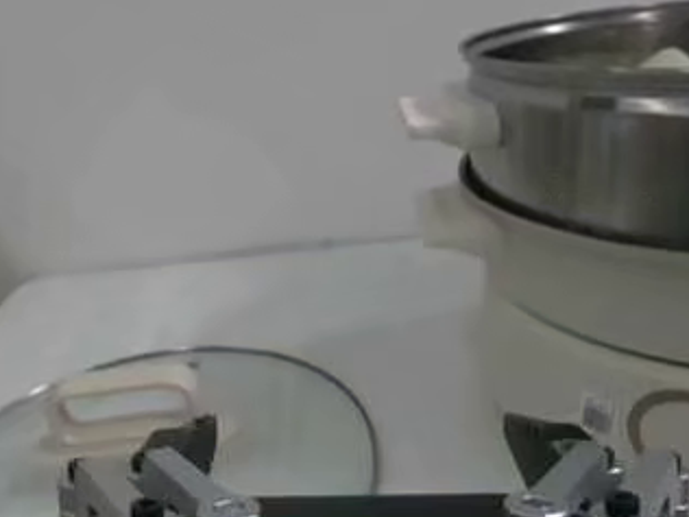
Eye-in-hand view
1. Guess how far the surface at 5,53 is from the lens.
The camera is 64.5 centimetres from the surface at 5,53.
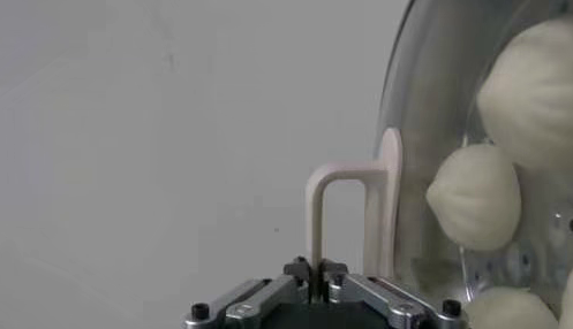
2. Guess how far the surface at 80,214 is from the lens.
The camera is 51.9 centimetres from the surface at 80,214.
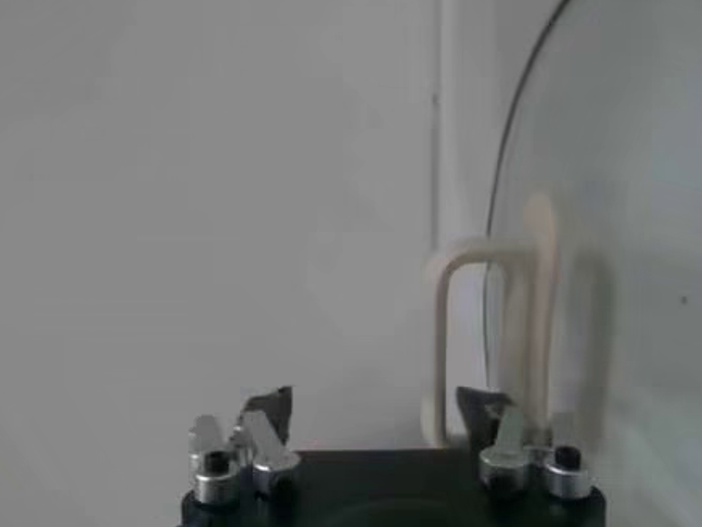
3. Guess how far the surface at 153,12 is from the lens.
The camera is 48.4 centimetres from the surface at 153,12.
